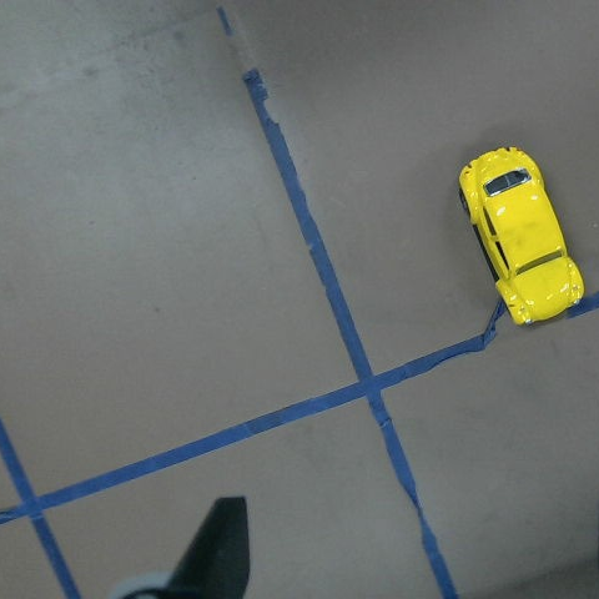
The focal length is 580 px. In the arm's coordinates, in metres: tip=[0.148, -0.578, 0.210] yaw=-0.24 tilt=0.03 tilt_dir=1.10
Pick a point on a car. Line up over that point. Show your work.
Car: at (504, 200)
Where the gripper would land: (396, 368)
Error right in the picture ≈ 0.062 m
Error up in the picture ≈ 0.104 m
Picture right, in the arm's axes = (cos(yaw), sin(yaw)) = (cos(-0.24), sin(-0.24)) = (0.971, -0.238)
Picture up, in the arm's axes = (-sin(yaw), cos(yaw)) = (0.238, 0.971)
Move = error right · picture right + error up · picture up = 0.062 · (0.971, -0.238) + 0.104 · (0.238, 0.971) = (0.085, 0.086) m
New position = tip + move = (0.148, -0.578) + (0.085, 0.086) = (0.233, -0.492) m
Distance to move = √(0.085² + 0.086²) = 0.121 m
Lined up already (within 0.02 m)? 0.121 ≥ 0.02, so no
